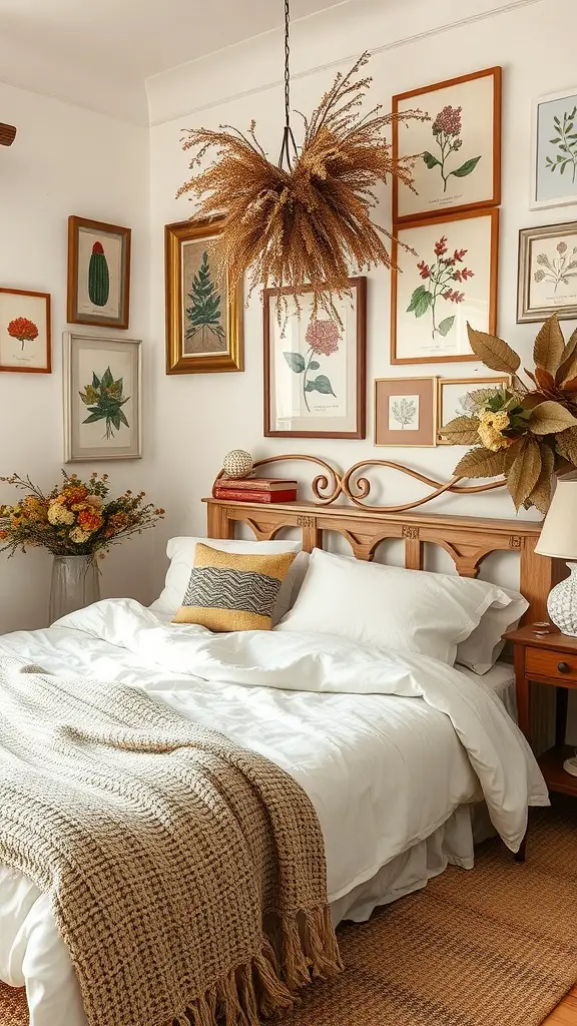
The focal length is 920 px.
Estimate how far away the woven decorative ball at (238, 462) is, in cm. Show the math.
Edges: (222, 464), (253, 464)
Physical span ≈ 13.1 cm
Span in the image = 253 − 222 = 31 px
Depth = focal length × physical span ÷ span in the image = 920 × 13.1 ÷ 31 = 388.8 cm
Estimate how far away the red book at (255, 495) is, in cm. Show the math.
Edges: (212, 495), (296, 494)
Physical span ≈ 34.4 cm
Span in the image = √((296 − 212)² + (495 − 494)²) = 84 px
Depth = focal length × physical span ÷ span in the image = 920 × 34.4 ÷ 84 = 376.8 cm
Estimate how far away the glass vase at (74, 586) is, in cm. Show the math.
Edges: (54, 556), (54, 622)
Physical span ≈ 26.8 cm
Span in the image = 622 − 556 = 66 px
Depth = focal length × physical span ÷ span in the image = 920 × 26.8 ÷ 66 = 373.6 cm
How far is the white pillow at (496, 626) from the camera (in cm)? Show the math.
Edges: (514, 592), (468, 669)
Physical span ≈ 29.1 cm
Span in the image = √((514 − 468)² + (669 − 592)²) = 90 px
Depth = focal length × physical span ÷ span in the image = 920 × 29.1 ÷ 90 = 297.5 cm
